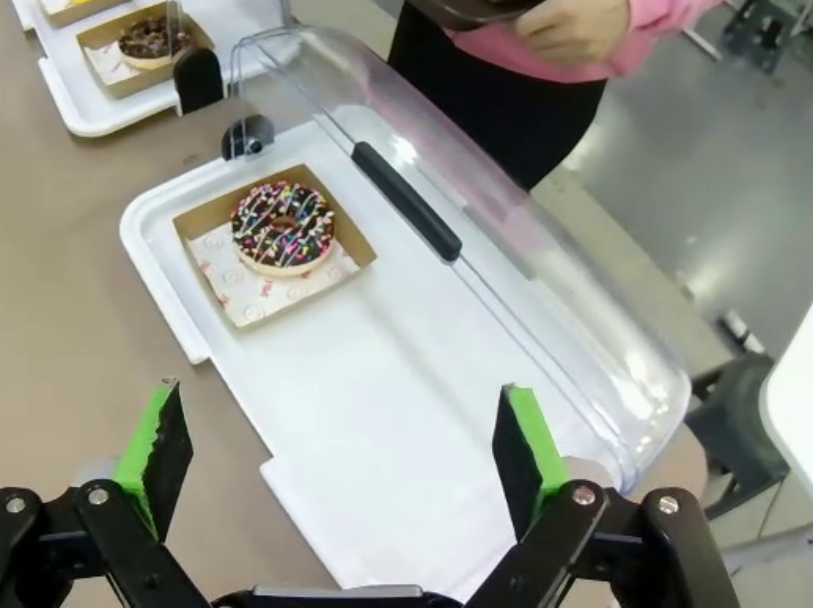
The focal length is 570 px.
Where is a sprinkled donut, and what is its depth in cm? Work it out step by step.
Pixel: (282, 223)
Endpoints: (231, 228), (334, 228)
Span in pixels = 334 - 231 = 103 px
Physical span ~ 9.1 cm
Depth = focal length * physical span / span in pixels = 570 * 9.1 / 103 = 50.4 cm
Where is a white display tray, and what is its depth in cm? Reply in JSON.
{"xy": [368, 388], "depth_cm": 46.1}
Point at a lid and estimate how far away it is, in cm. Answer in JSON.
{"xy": [323, 82], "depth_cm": 39.5}
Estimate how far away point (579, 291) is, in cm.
32.2
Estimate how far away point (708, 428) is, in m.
1.026
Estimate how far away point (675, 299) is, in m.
1.540
